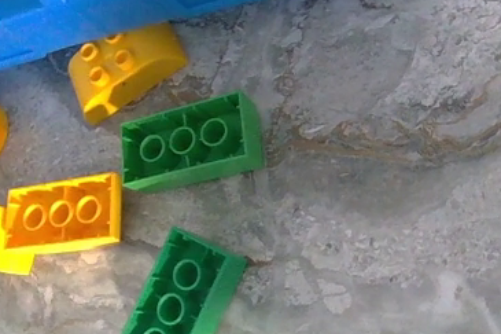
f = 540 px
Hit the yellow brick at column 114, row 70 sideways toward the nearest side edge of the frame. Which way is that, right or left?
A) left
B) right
A)
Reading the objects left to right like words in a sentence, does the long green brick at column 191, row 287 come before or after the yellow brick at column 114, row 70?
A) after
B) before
A)
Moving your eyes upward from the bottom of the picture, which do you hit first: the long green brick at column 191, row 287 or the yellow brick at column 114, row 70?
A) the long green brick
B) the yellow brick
A)
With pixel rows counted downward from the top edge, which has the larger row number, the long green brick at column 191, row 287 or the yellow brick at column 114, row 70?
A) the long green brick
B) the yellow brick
A)
